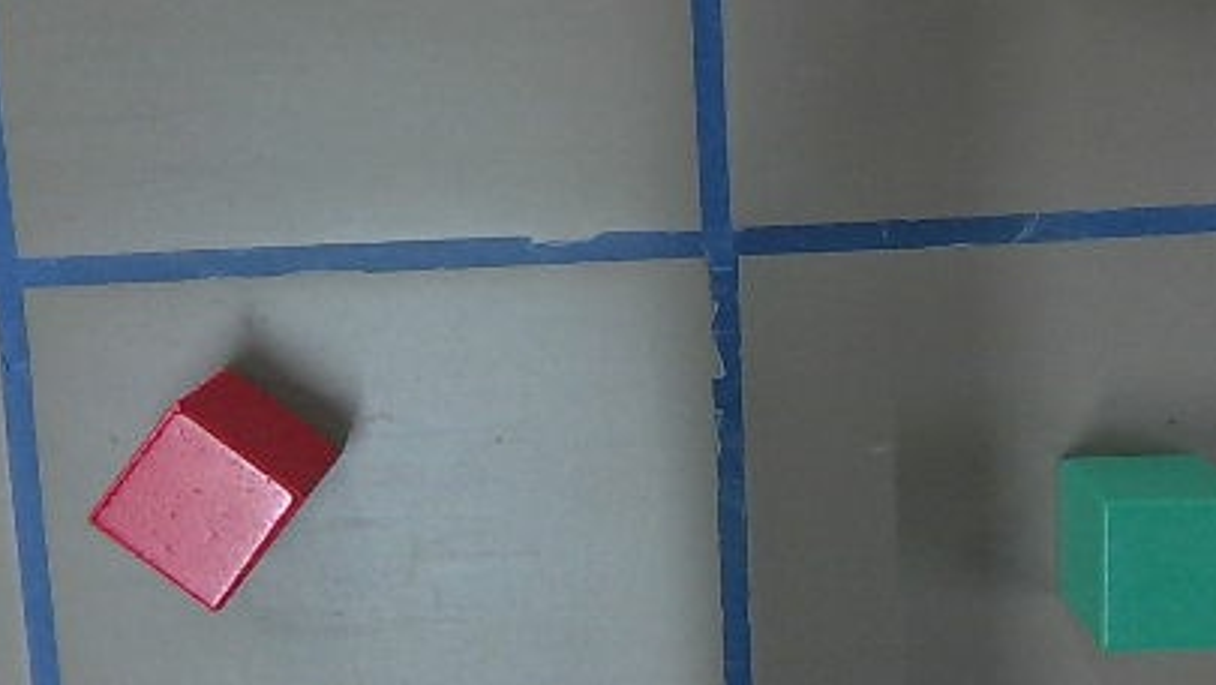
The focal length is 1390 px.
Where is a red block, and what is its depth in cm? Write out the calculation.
Location: (229, 464)
Endpoints: (153, 566), (278, 400)
Apparent size = sqrt((278 - 153)**2 + (566 - 400)**2) = 208 px
Real size ~ 6.5 cm
Distance = focal length * real size / apparent size = 1390 * 6.5 / 208 = 43.4 cm
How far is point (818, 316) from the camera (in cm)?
47.3
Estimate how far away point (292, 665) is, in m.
0.488
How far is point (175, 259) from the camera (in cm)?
46.9
